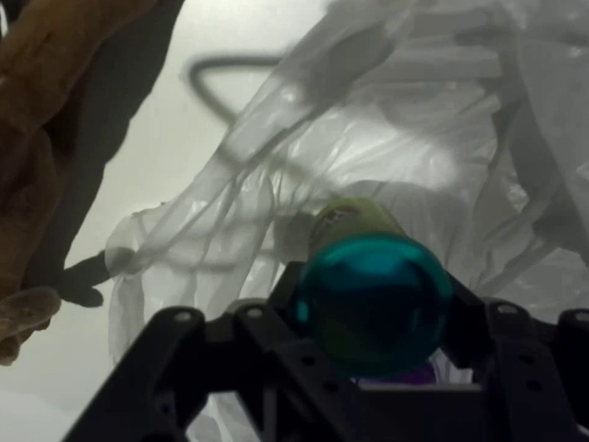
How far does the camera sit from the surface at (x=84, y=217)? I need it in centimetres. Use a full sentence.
The surface at (x=84, y=217) has a depth from the camera of 23.8 centimetres.
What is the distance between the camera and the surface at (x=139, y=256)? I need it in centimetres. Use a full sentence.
The camera is separated from the surface at (x=139, y=256) by 19.5 centimetres.
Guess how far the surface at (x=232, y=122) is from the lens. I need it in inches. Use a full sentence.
The surface at (x=232, y=122) sits 8.3 inches from the camera.
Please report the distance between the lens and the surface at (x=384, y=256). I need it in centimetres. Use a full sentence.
Relative to the camera, the surface at (x=384, y=256) sits at a depth of 13.8 centimetres.
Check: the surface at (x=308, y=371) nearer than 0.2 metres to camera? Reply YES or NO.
YES.
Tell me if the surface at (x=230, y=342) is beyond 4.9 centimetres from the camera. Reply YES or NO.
YES.
